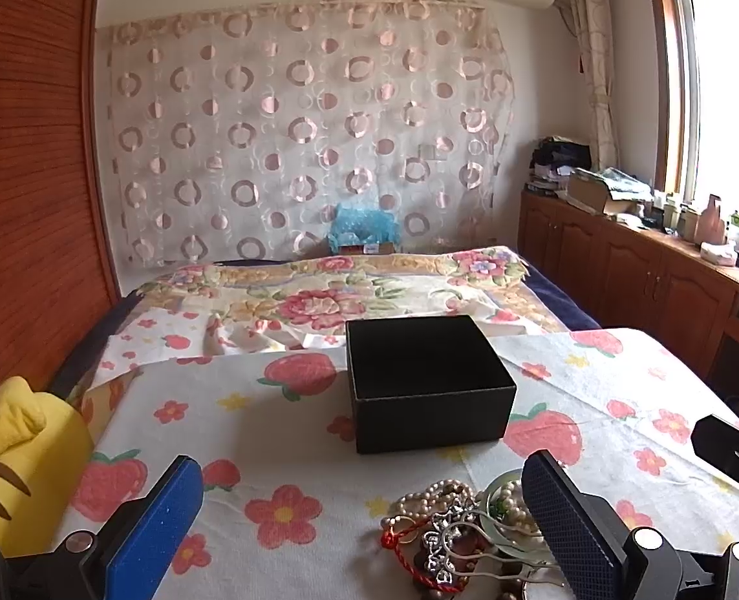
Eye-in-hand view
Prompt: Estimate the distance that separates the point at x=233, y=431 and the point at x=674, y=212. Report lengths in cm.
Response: ~200.5cm

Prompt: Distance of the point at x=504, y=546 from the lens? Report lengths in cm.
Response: ~20.3cm

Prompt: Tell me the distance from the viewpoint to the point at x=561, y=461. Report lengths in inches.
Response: ~11.2in

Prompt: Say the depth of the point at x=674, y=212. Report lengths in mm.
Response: ~1449mm

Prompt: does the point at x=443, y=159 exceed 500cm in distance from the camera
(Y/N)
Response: N

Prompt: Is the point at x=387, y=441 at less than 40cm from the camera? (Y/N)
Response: Y

